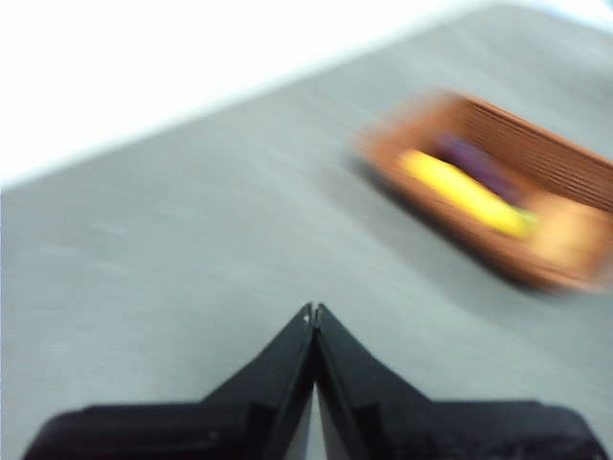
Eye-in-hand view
Input: If this photo were printed mirror-reversed across a two-page spread, which page would the wicker be on, left or right? Answer in JSON.
Output: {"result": "left"}
Input: If x-coordinates increased from the right edge toward the left edge, would the yellow corn cob have a lower x-coordinate than the wicker? Answer in JSON.
Output: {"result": "no"}
Input: Where should a robot be, right or left of the yellow corn cob, to push it away from the side edge of the picture it's nearest? Answer in JSON.
Output: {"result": "right"}
